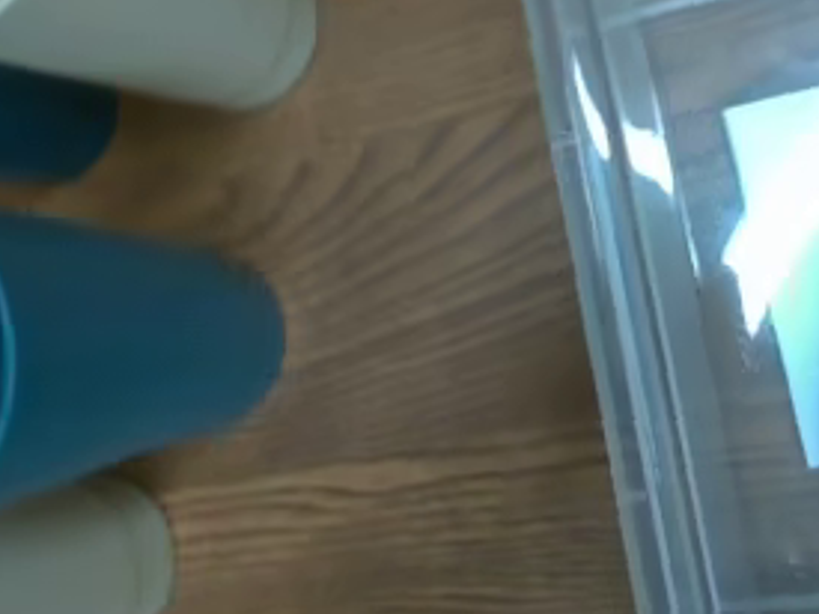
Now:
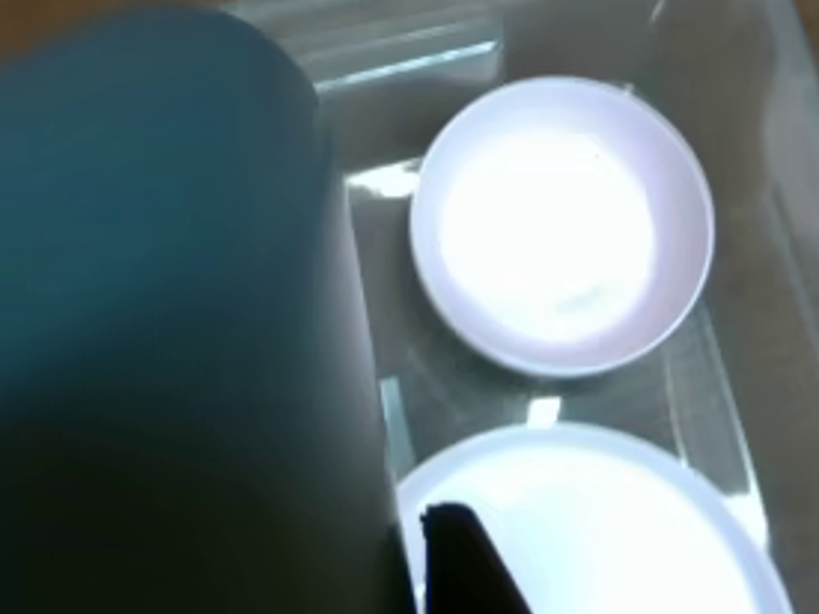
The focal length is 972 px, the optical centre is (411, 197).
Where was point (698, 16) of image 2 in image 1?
out of view
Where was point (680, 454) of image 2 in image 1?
out of view
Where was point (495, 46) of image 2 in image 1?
out of view
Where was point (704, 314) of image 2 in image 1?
out of view
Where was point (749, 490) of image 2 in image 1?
out of view
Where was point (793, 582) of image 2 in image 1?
out of view
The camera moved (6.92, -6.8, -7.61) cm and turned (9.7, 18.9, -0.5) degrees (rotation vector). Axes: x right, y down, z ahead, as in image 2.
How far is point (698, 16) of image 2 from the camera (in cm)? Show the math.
Match in image 1: out of view, so can't triangulate
Depth ≈ 37.9 cm
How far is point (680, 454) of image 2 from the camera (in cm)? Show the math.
Match in image 1: out of view, so can't triangulate
Depth ≈ 42.7 cm
